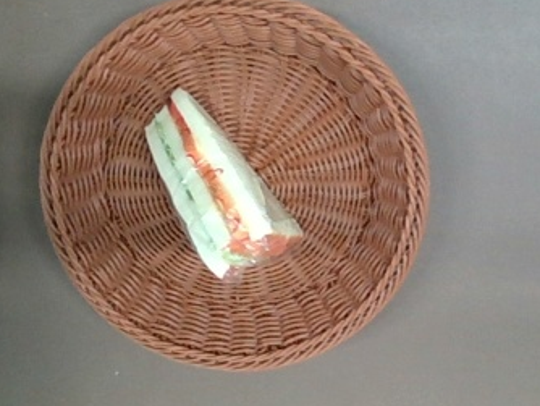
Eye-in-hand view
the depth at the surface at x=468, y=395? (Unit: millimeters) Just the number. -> 575
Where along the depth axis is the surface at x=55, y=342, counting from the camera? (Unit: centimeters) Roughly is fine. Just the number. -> 57
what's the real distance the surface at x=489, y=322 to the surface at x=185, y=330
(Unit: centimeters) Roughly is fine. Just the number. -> 27
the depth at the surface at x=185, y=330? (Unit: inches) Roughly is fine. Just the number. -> 21
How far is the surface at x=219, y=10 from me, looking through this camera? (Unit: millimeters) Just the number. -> 437
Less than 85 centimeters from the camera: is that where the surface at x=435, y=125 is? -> yes
